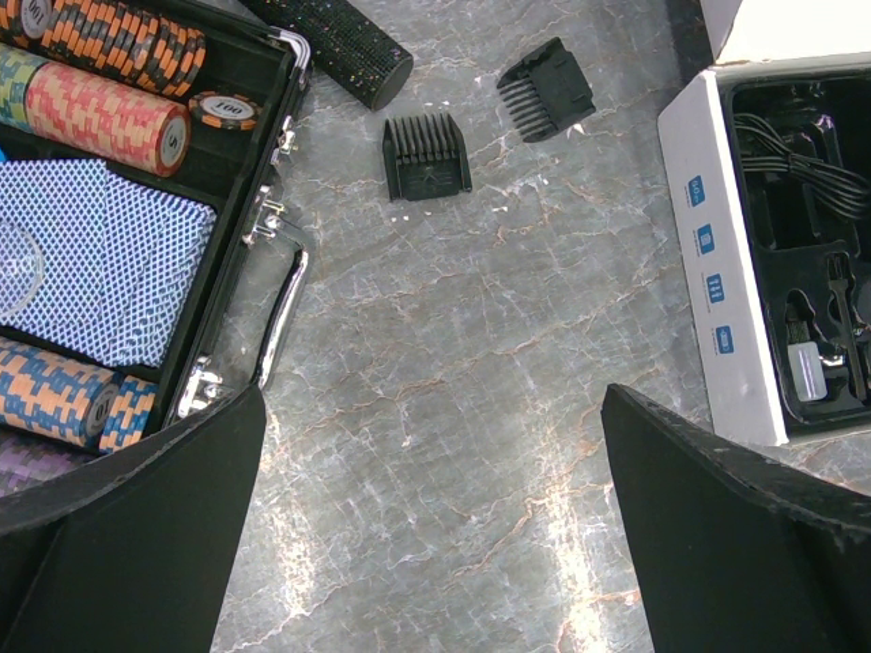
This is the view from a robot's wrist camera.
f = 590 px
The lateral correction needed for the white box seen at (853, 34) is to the right.
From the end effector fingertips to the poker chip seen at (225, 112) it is 24.6 cm.
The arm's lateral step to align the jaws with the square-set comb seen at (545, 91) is 6.7 cm right.
